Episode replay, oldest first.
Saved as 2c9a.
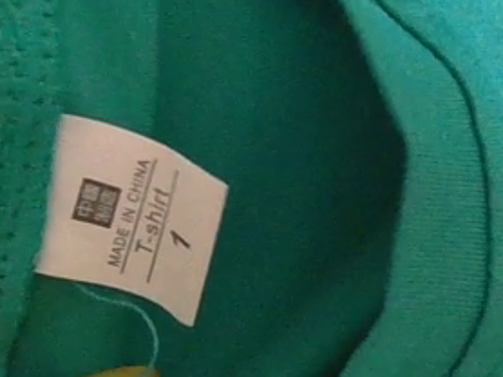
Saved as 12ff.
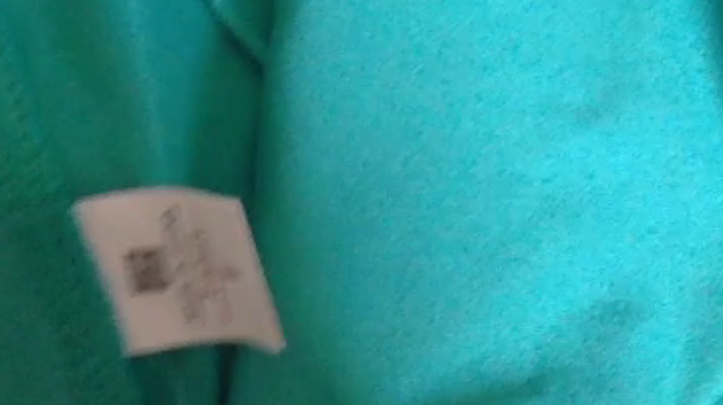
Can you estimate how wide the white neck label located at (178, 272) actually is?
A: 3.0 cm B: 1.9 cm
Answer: B: 1.9 cm
